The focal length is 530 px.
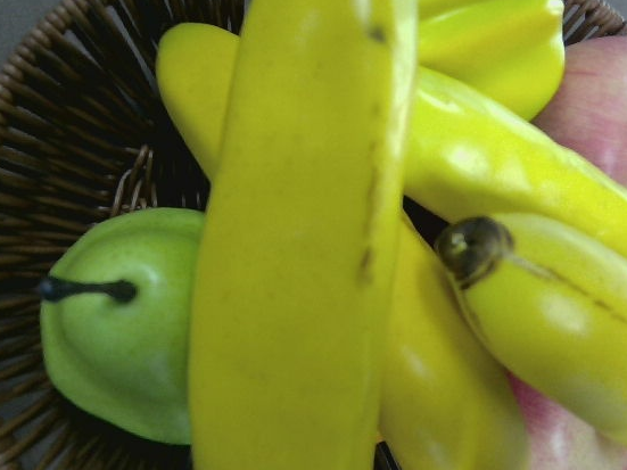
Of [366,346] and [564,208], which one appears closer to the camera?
[366,346]

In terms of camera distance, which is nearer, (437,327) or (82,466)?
(437,327)

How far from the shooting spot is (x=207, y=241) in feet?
0.360

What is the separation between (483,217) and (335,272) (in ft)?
0.142

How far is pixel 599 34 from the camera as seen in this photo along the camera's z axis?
22.7 cm

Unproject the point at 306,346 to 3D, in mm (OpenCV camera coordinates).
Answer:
(-1, 22, 104)

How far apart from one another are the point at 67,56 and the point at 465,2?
0.125 meters

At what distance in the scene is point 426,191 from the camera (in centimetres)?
14.1

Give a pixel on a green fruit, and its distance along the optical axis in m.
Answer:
[114,337], 0.117 m

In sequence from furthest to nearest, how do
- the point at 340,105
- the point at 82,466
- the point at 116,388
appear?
the point at 82,466 → the point at 116,388 → the point at 340,105

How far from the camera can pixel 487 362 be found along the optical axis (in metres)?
0.133

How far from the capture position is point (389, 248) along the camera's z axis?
0.102 m

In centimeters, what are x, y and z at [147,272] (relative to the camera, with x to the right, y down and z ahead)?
(-3.8, 0.8, 11.8)

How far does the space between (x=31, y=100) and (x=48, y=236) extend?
0.146 feet

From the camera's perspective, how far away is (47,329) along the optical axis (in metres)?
0.139

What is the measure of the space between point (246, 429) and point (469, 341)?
0.059m

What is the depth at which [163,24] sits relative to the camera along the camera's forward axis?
174 mm

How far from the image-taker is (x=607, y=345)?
0.360 feet
